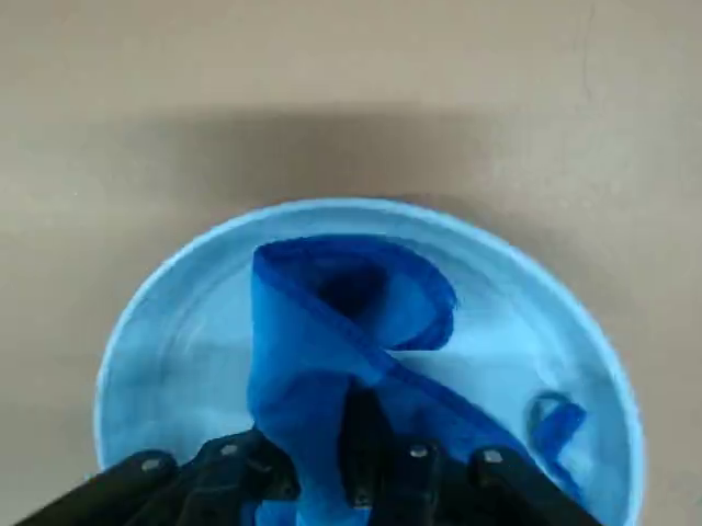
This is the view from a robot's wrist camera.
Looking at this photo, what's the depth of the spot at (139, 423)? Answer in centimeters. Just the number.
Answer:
17.3
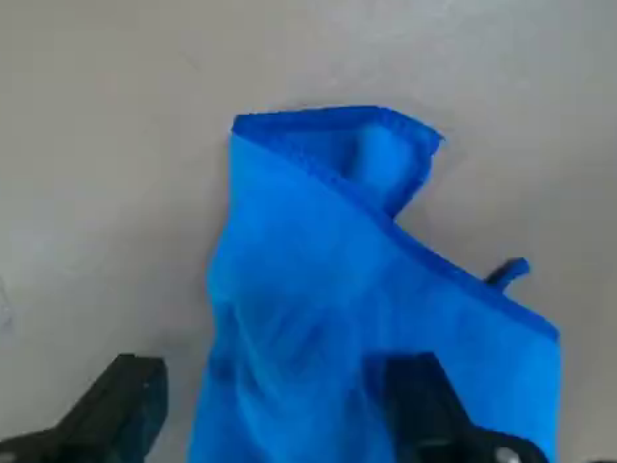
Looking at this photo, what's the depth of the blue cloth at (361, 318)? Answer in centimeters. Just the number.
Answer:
16.1
